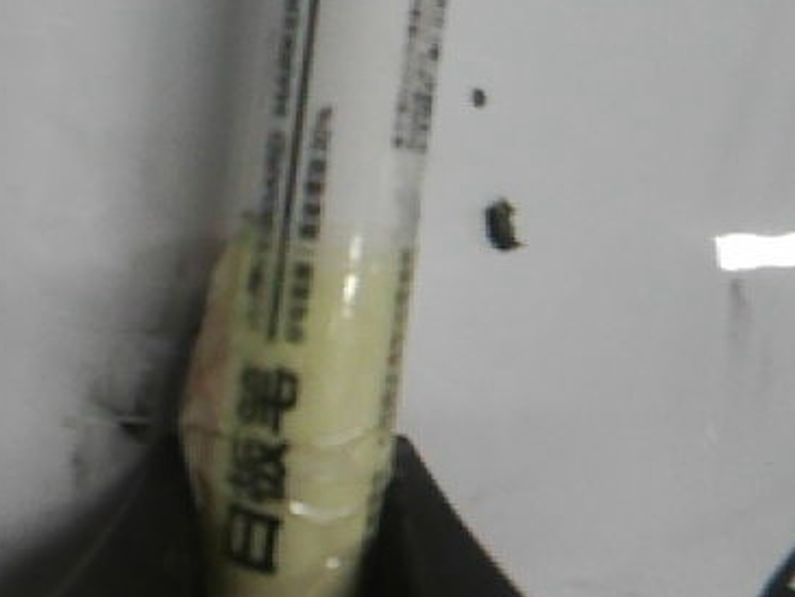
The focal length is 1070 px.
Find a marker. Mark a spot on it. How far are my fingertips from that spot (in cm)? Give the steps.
Where the fingertips would meet: at (283, 514), depth ≈ 11.6 cm
Marker: at (288, 417), depth ≈ 9.4 cm
Ahead = object depth - fingertip depth = 9.4 - 11.6 = -2.2 cm
Right of the fingertips ≈ 0.1 cm
Down from the fingertips ≈ -1.5 cm
Straight-line distance = √(ahead² + right² + down²) = √((-2.2)² + 0.1² + (-1.5)²) = 2.7 cm
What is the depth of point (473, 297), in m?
0.137
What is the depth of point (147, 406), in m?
0.128
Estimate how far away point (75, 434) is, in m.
0.126
